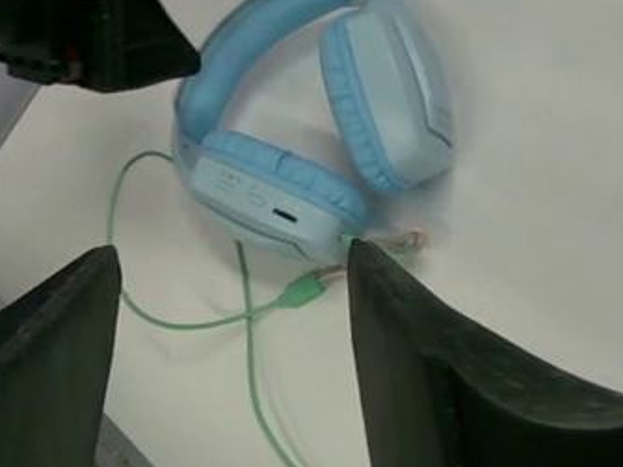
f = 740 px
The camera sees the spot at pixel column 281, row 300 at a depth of 0.470 meters.
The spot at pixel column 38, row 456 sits 0.098 meters from the camera.
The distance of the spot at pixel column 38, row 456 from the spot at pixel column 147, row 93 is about 0.551 meters.
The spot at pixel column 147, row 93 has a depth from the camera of 0.618 meters.
